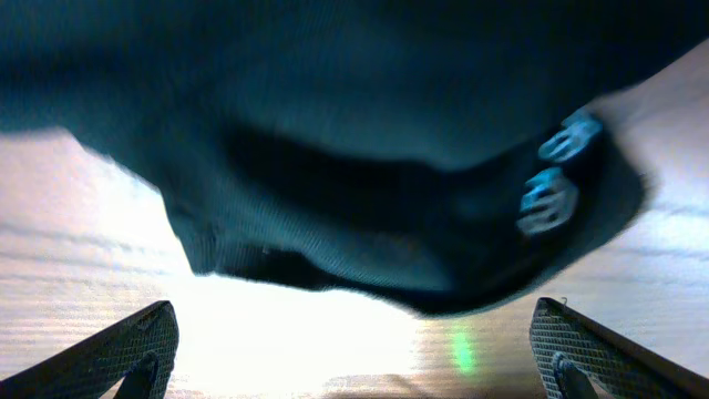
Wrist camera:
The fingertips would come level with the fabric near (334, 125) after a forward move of 27 mm.
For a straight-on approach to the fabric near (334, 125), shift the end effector 5 mm left and 48 mm up.
